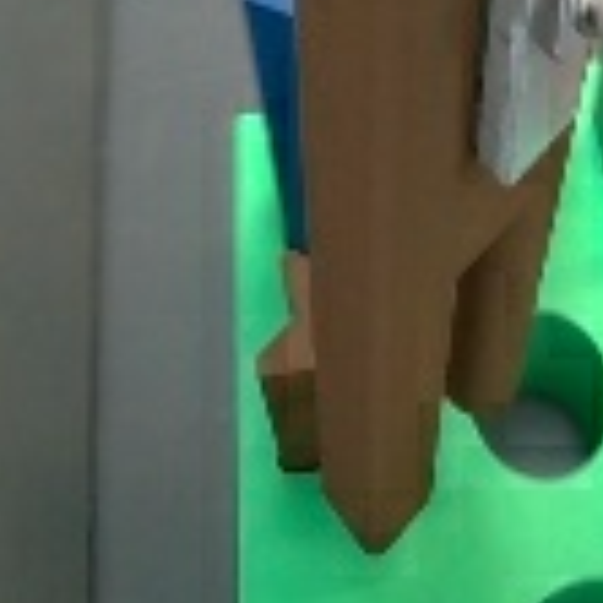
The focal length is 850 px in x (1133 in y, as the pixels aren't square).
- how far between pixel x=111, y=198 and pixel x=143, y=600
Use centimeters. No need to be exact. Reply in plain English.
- I'd say 16 cm.
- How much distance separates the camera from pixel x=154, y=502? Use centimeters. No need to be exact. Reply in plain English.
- Approximately 37 cm.
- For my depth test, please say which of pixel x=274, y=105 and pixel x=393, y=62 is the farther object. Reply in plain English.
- pixel x=274, y=105
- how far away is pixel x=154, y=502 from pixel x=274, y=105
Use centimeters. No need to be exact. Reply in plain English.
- Somewhere around 14 cm.
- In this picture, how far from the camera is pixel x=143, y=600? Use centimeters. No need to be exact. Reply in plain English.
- Somewhere near 35 cm.
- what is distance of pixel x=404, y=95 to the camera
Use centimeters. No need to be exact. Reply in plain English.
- 13 cm, roughly.
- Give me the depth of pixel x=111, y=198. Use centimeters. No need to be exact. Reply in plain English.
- I'd say 44 cm.
